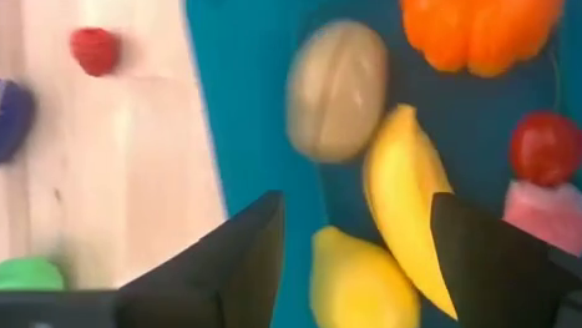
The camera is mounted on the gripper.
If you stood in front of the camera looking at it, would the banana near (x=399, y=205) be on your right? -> no
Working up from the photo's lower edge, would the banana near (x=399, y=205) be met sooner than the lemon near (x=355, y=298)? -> no
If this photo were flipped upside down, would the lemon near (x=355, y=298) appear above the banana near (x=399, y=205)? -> yes
